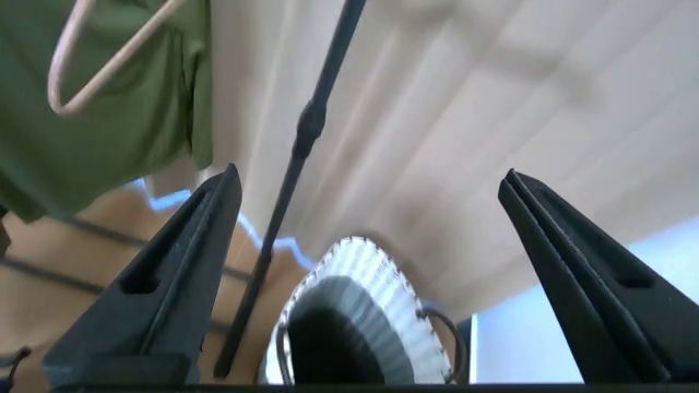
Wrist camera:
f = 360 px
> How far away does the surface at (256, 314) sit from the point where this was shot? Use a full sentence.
From the lens, the surface at (256, 314) is about 1.02 meters away.
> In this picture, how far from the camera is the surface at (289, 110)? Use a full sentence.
From the viewpoint of this photo, the surface at (289, 110) is 0.82 meters away.
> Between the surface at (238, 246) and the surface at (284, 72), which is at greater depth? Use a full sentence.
For the surface at (238, 246) versus the surface at (284, 72), the deeper object is the surface at (238, 246).
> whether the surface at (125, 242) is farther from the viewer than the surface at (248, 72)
Yes
